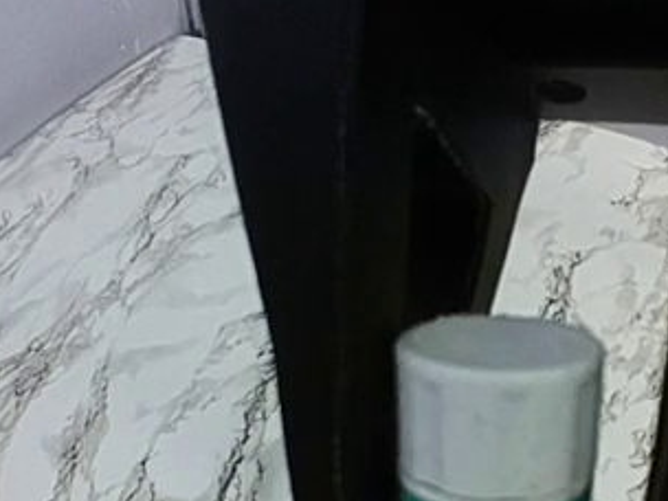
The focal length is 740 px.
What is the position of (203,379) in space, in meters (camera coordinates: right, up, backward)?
(-0.075, -0.070, -0.412)

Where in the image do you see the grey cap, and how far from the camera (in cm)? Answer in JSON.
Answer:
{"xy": [499, 381], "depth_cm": 5.6}

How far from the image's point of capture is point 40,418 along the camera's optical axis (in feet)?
1.328

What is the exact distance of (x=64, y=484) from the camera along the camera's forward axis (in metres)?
0.369

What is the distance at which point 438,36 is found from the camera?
0.074 metres

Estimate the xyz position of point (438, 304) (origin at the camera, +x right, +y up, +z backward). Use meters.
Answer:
(0.014, -0.007, -0.096)

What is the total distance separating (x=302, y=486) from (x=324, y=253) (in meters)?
0.022

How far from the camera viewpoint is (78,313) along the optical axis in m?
0.467

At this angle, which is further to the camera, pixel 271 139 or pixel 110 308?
pixel 110 308

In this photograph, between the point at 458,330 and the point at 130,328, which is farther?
the point at 130,328

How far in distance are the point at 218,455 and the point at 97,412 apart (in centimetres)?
8.2

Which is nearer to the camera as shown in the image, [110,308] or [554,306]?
[554,306]

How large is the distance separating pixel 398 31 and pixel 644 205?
1.545 ft

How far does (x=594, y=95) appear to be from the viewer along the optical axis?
0.097 m

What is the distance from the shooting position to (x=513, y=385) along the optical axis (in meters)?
0.056

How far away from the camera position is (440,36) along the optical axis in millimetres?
75

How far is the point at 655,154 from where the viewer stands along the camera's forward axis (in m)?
0.532
